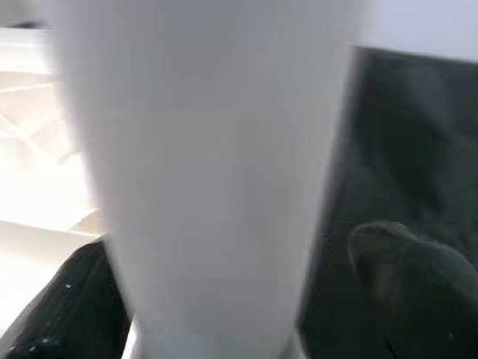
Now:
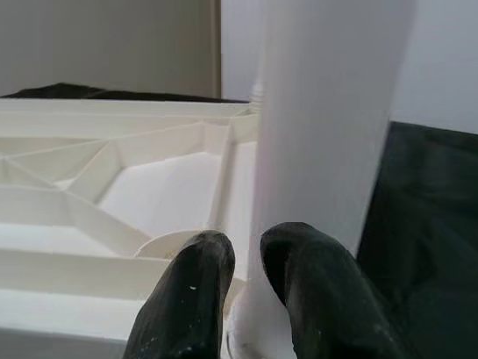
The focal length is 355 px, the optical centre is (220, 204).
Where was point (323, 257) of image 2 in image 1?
on the gripper
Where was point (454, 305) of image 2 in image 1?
out of view
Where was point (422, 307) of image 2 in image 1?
out of view
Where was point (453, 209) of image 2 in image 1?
out of view
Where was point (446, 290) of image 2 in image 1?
out of view
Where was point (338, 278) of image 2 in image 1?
on the gripper
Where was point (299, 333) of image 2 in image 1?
on the gripper
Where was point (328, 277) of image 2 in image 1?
on the gripper
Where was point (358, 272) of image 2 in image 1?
on the gripper
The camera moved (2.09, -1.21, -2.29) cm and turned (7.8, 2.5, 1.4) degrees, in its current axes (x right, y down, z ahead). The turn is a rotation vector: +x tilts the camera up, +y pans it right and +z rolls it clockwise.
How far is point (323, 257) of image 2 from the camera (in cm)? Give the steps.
Same point in image 1: it moves with the camera, so can't triangulate
Estimated depth: about 7.3 cm
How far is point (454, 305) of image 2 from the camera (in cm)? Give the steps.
Same point in image 1: out of view, so can't triangulate
Estimated depth: about 17.6 cm
